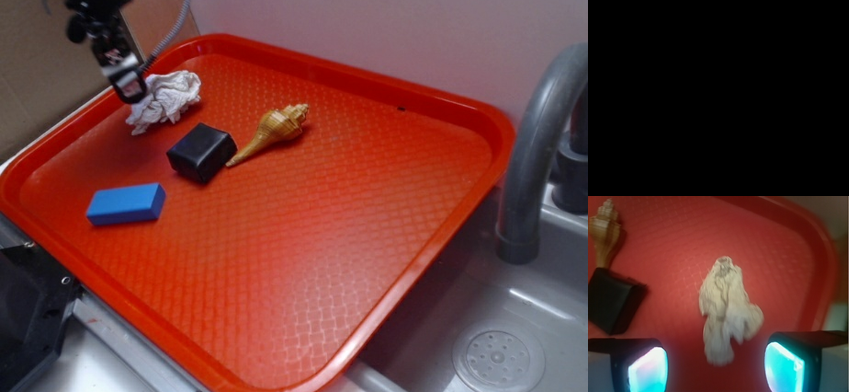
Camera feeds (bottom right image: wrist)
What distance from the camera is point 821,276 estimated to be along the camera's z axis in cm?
12.5

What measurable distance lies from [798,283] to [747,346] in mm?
79

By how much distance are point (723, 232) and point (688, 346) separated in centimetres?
11.3

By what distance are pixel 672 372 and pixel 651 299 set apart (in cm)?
6.8

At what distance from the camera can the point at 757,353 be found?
121 millimetres

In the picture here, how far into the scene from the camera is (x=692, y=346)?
11.9 centimetres

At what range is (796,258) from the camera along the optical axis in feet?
0.43

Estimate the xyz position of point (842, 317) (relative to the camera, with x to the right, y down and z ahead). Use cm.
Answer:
(13.7, 2.2, 12.6)

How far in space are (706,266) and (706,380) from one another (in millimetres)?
104

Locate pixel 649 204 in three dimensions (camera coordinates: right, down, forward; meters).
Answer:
(-0.063, -0.093, 0.130)

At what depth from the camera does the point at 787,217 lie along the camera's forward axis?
12.8cm

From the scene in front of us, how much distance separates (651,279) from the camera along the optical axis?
0.12 m

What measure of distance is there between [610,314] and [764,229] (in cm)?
16.0

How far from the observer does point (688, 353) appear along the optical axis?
119 mm

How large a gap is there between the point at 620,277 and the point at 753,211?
14.0 cm

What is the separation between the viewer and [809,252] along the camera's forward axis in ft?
0.43

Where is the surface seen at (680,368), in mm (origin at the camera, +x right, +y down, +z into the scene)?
(-28, 64, 117)

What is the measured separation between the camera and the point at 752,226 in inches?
5.22
